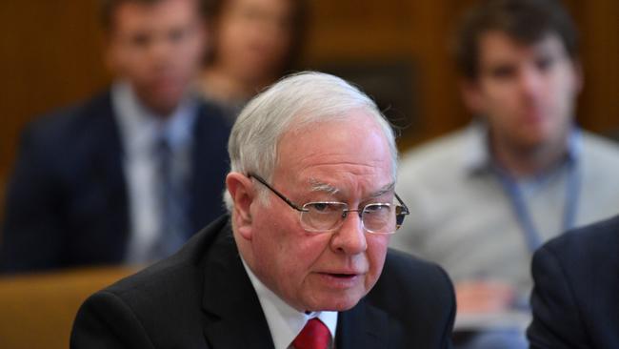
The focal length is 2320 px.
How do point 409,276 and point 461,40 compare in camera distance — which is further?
point 461,40

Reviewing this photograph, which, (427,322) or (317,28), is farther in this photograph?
(317,28)

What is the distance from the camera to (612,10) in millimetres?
11461

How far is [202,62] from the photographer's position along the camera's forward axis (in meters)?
10.0

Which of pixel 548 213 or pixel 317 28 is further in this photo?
pixel 317 28

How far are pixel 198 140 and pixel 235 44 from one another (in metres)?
1.64

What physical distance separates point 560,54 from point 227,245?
3.30 metres

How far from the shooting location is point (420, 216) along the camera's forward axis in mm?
7949

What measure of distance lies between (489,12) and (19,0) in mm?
4896

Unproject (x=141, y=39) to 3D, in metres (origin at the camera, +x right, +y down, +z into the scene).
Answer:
(-0.62, -0.50, 8.62)

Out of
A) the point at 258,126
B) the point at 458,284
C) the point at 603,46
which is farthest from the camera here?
the point at 603,46

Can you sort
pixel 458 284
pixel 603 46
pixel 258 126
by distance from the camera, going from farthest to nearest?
1. pixel 603 46
2. pixel 458 284
3. pixel 258 126

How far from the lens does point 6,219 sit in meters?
8.28

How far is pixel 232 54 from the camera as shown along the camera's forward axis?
1012 cm

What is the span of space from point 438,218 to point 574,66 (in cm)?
71

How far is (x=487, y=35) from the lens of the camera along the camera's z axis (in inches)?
313

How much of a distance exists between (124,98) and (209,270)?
415cm

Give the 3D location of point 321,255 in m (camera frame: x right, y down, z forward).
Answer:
(0.02, 0.15, 4.21)

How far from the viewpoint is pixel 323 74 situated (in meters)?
4.49

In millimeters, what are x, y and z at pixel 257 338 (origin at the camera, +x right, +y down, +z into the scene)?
(-99, 313, 4441)

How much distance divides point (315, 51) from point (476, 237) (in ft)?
15.4

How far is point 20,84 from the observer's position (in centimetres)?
1250

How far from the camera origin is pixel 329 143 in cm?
419
